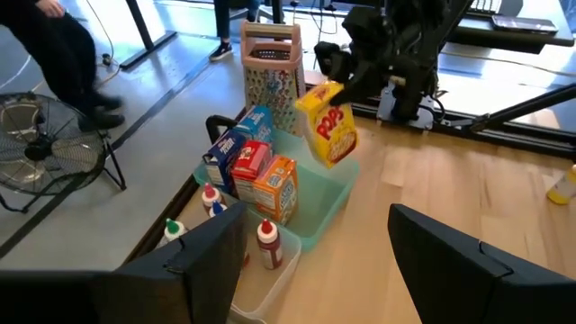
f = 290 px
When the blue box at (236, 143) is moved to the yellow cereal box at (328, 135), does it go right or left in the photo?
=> Right.
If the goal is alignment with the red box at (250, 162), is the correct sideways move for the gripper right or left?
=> Left.
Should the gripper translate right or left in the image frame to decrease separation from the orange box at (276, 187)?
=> Left.
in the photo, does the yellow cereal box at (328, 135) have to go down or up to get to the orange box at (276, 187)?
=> Down.
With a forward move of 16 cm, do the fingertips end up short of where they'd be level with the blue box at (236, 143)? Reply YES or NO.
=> YES.
